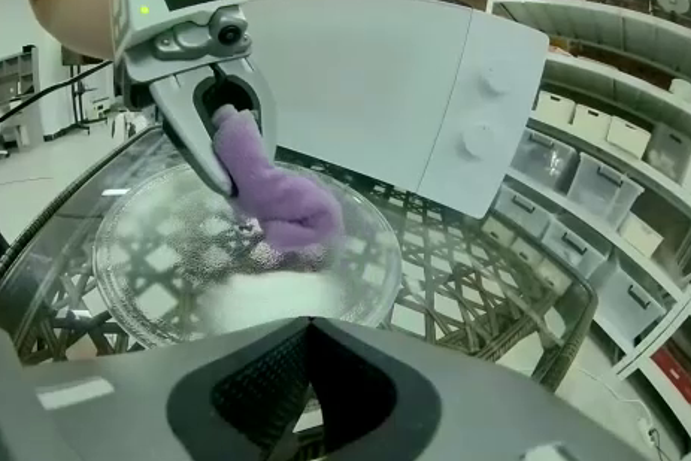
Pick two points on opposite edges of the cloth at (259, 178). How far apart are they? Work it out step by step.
Real size: about 11.0 cm
Edge pixels: (215, 134), (324, 242)
Size in the image = sqrt((324 - 215)^2 + (242 - 134)^2) = 153 px
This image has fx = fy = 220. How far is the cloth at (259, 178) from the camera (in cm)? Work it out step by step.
Distance = focal length * real size / size in the image = 220 * 11.0 / 153 = 15.8 cm
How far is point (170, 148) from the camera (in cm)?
34.2
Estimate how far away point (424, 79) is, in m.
0.233
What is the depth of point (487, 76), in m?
0.195
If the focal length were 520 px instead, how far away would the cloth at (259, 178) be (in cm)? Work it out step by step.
Distance = focal length * real size / size in the image = 520 * 11.0 / 153 = 37.4 cm
